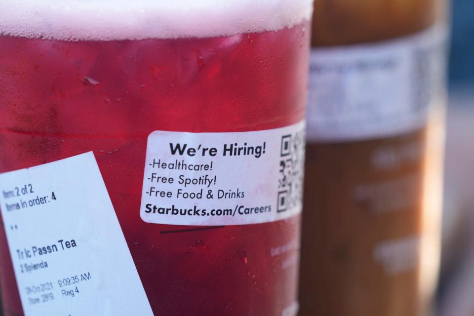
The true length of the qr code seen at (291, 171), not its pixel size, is 2.1 cm.
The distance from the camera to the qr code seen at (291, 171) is 28.5 cm.
